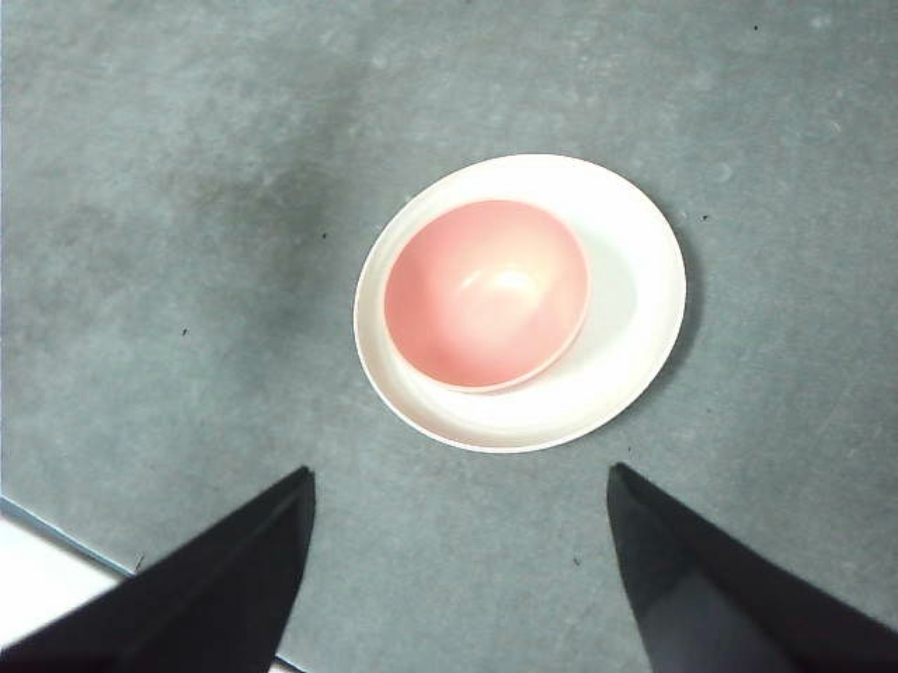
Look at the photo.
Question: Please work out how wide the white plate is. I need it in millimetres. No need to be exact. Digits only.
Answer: 202

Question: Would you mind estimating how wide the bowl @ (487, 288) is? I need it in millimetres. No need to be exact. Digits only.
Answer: 119

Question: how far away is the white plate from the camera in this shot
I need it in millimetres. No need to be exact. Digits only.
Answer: 372

